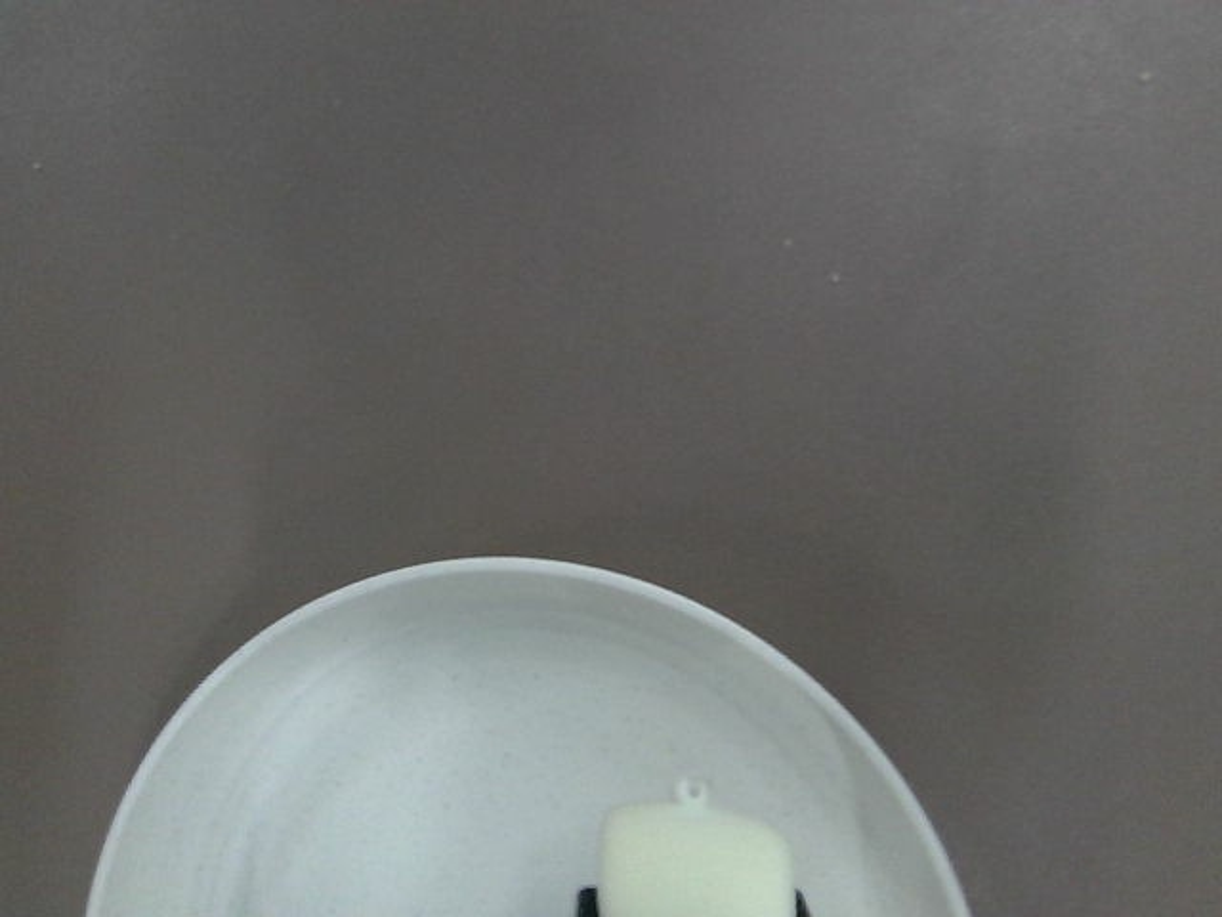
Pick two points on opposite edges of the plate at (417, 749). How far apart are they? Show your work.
Real size ≈ 15.5 cm
Edges: (159, 737), (869, 737)
Size in the image = 869 − 159 = 710 px
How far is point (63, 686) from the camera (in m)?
0.234
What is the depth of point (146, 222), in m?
0.242
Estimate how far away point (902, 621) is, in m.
0.208
